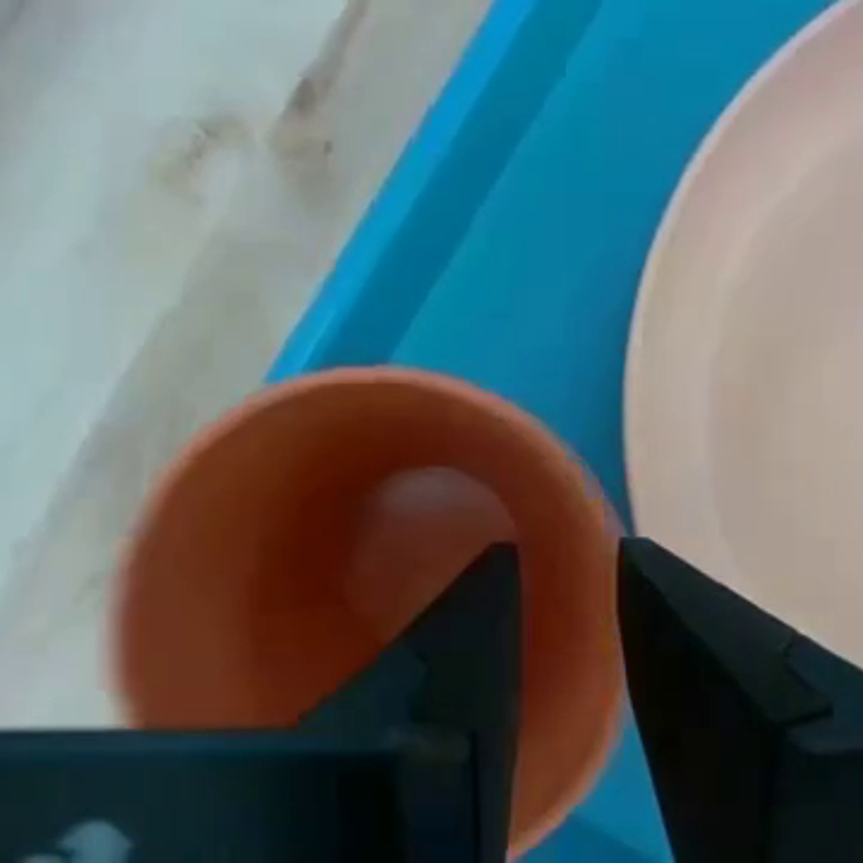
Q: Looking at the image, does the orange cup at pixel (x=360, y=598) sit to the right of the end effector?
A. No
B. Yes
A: A.
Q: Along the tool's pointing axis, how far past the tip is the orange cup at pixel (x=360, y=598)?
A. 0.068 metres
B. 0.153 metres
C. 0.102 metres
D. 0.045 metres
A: D.
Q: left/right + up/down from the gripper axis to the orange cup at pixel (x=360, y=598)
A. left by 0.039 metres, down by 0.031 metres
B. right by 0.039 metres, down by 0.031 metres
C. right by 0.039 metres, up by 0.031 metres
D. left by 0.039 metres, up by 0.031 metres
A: A.
